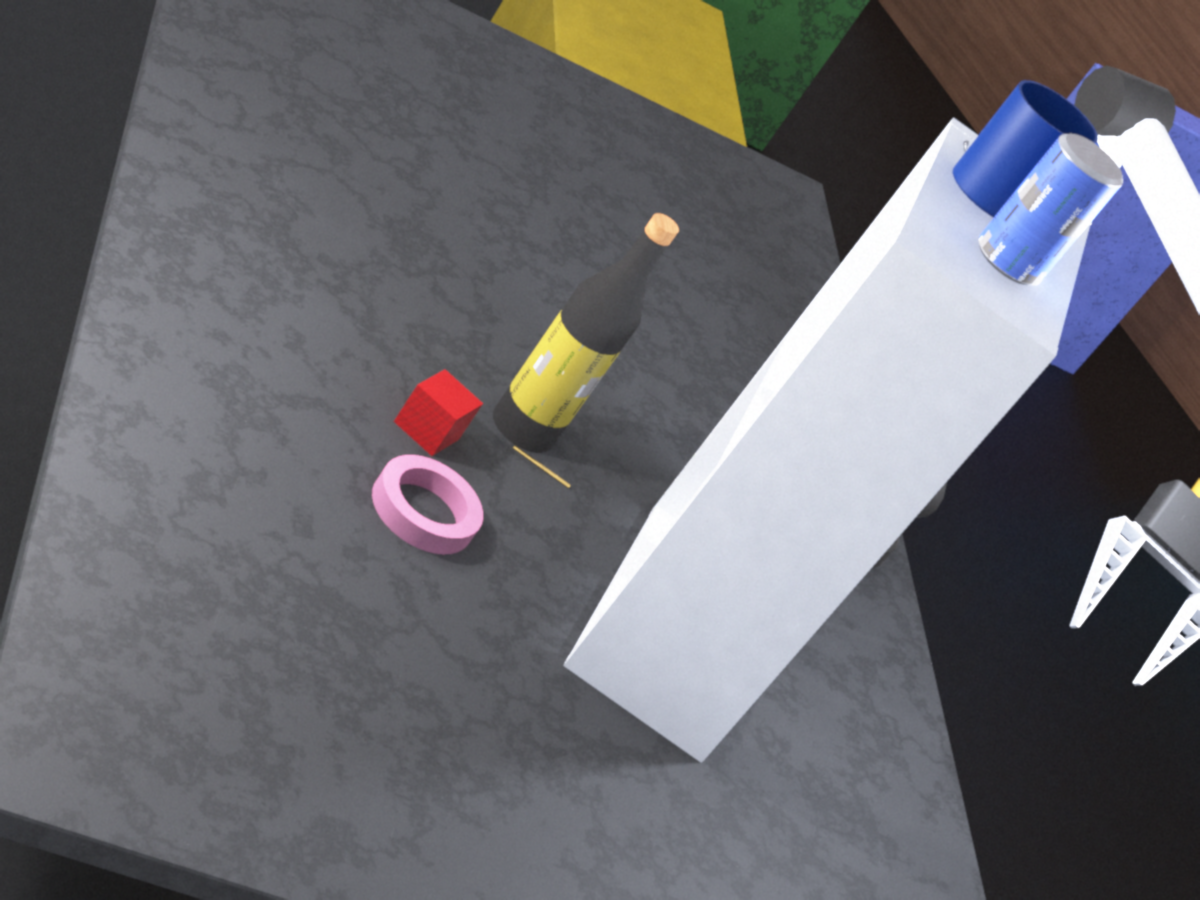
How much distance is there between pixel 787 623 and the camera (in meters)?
1.966

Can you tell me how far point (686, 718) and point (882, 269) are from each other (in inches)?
20.23

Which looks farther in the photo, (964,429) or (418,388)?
(418,388)

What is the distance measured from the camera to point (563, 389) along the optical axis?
2.238 m

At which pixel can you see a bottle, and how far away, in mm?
[580, 345], 2206 mm

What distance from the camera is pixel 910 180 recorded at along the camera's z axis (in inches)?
81.11

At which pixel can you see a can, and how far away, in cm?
(1050, 209), 178.9 cm

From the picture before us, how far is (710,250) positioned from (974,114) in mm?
2966

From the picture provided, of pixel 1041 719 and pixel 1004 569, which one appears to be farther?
pixel 1004 569

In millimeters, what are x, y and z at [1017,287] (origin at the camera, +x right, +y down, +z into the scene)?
(359, -140, 1829)

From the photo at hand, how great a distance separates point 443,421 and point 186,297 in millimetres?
291

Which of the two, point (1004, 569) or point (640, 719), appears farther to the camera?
point (1004, 569)

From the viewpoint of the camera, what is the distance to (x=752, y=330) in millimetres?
2745

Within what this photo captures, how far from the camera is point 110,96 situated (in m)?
3.597

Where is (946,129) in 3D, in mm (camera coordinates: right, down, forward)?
(330, -305, 2027)

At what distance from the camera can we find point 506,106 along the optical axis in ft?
9.290

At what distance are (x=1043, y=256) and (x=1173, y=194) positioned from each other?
481 mm

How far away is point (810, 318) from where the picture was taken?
215.8 cm

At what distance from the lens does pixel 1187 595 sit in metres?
4.353
